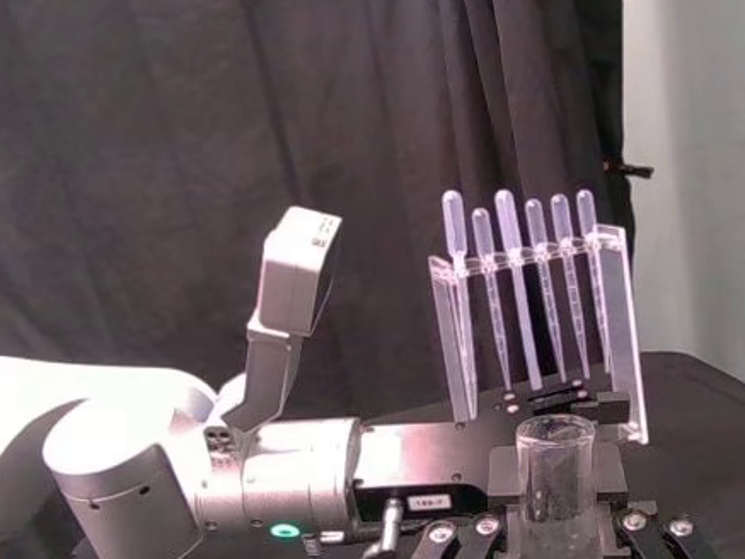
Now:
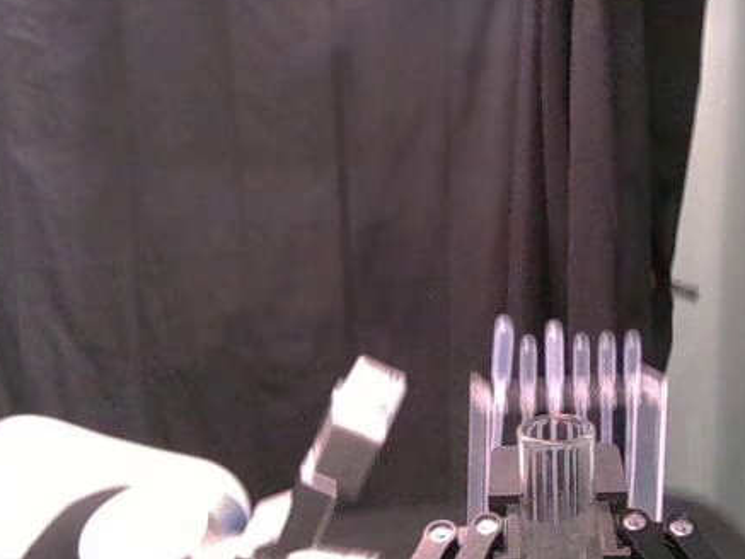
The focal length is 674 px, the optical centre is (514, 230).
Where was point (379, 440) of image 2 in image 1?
[315, 270]
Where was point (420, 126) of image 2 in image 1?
[345, 48]
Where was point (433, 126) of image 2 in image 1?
[359, 45]
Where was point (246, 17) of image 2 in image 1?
out of view
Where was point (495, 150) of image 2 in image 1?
[426, 58]
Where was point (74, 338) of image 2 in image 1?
[34, 324]
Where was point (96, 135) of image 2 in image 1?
[5, 112]
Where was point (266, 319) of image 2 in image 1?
[229, 270]
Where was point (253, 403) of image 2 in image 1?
[233, 355]
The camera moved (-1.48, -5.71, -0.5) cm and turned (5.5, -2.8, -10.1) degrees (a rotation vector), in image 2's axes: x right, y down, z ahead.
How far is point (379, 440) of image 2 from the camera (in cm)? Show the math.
In image 1: (315, 270)
Lens distortion: small
With the camera's turn undone = (315, 270) rotated by (-5.5, 2.8, 10.1) degrees = (339, 302)
Parallax in y = 302 - 440 = -138 px
Pixels from centre = 302 - 230 = 72 px
Depth = (focal length · move down - pixels from centre · move ahead) / parallax = (674 · (-5.71) - 72 · (-0.5)) / (-138) = (-3848.54 - (-36)) / (-138) = -3812.54 / (-138) = 27.6 cm
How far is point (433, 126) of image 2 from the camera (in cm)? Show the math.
In image 1: (359, 45)
Lens distortion: small
With the camera's turn undone = (359, 45) rotated by (-5.5, 2.8, 10.1) degrees = (424, 93)
Parallax in y = 93 - 126 = -33 px
Pixels from centre = 93 - 230 = -137 px
Depth = (focal length · move down - pixels from centre · move ahead) / parallax = (674 · (-5.71) - (-137) · (-0.5)) / (-33) = (-3848.54 - 68.5) / (-33) = -3917.04 / (-33) = 118.7 cm
